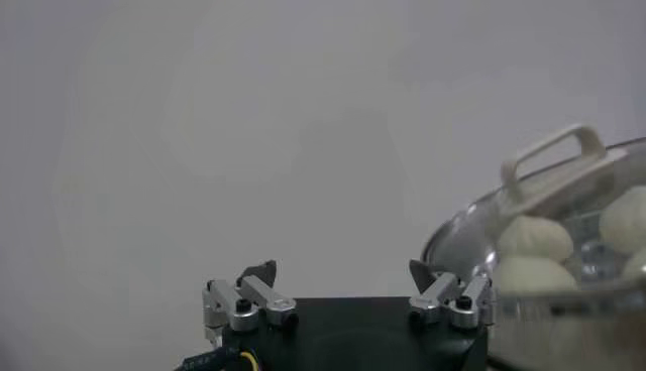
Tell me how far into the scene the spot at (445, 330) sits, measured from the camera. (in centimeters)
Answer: Roughly 14.5 cm
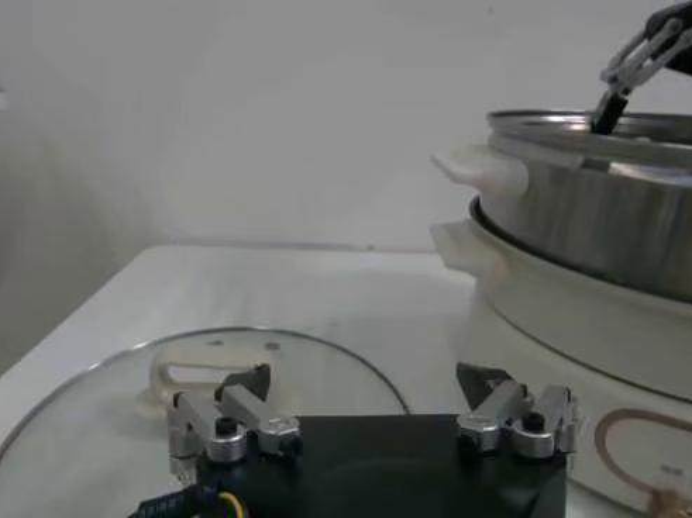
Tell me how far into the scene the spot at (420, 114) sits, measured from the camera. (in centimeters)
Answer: Roughly 61.7 cm
